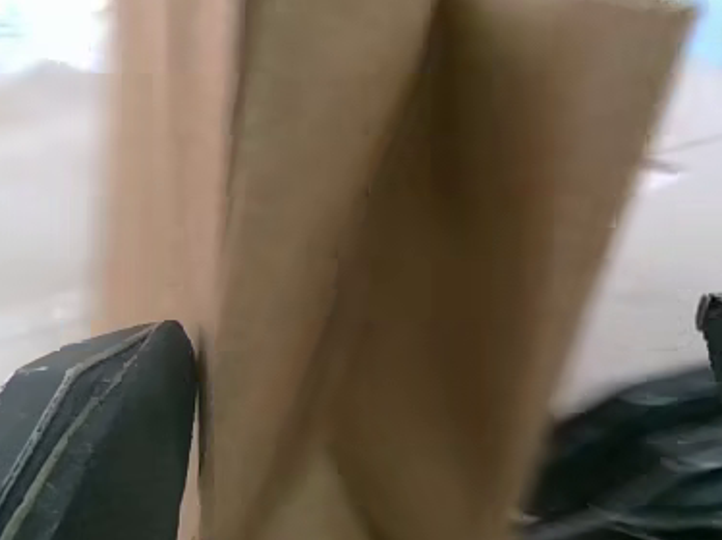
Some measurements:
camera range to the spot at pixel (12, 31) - 0.48 meters.
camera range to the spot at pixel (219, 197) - 0.08 meters.
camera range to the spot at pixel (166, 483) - 0.08 meters.
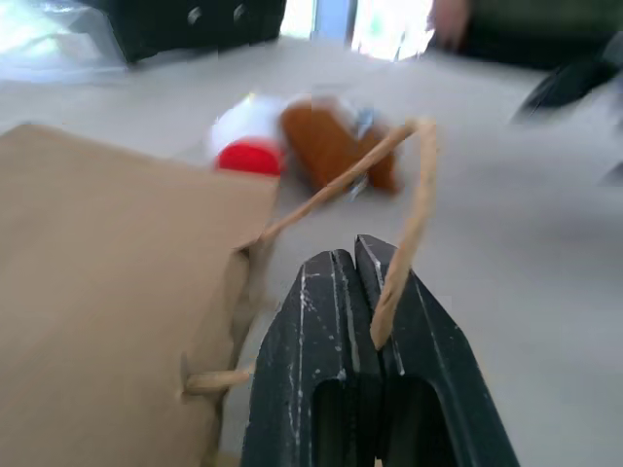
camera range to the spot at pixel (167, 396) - 0.09 meters.
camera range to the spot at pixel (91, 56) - 0.48 meters.
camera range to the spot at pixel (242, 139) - 0.27 meters.
